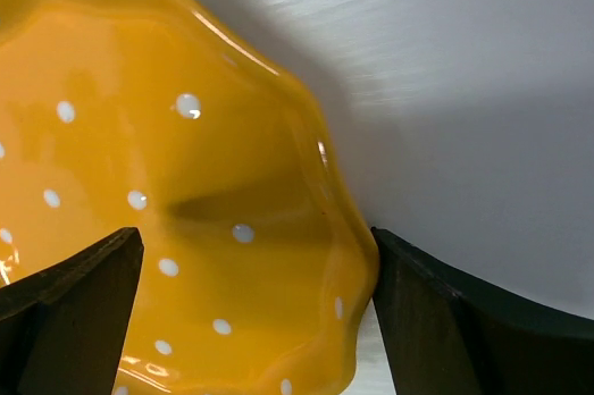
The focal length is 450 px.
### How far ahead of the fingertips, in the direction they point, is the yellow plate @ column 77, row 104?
3.9cm

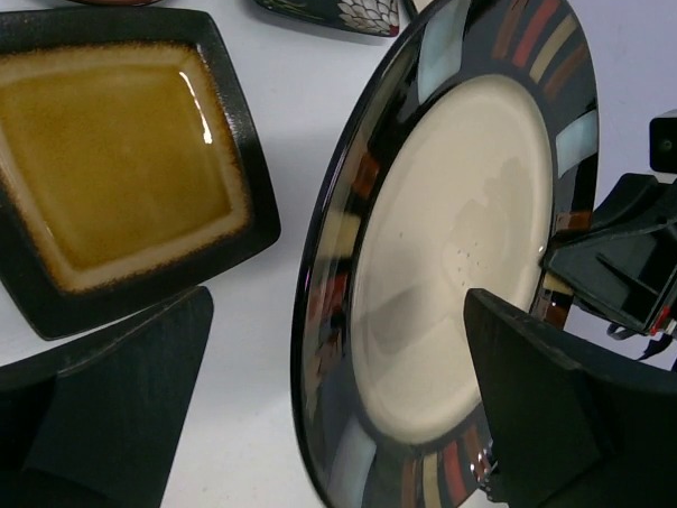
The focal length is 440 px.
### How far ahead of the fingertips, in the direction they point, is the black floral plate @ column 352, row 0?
40.1cm

